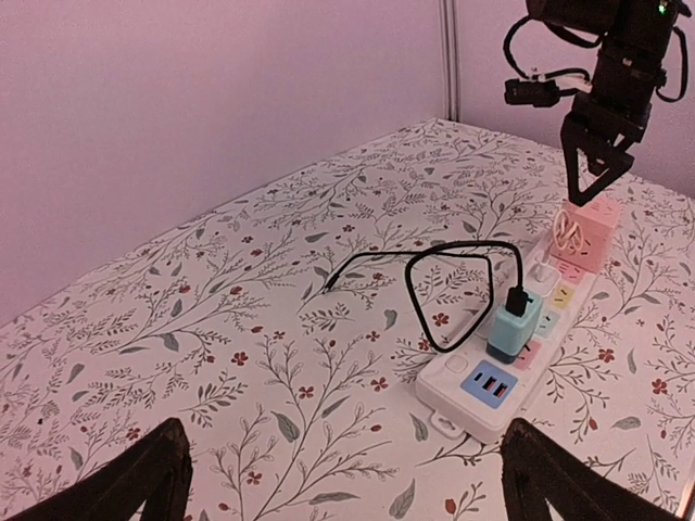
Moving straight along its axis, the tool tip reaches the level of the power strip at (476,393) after 0.119 m.
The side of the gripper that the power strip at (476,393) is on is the right.
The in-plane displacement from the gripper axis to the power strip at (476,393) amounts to 0.095 m to the right and 0.108 m down.
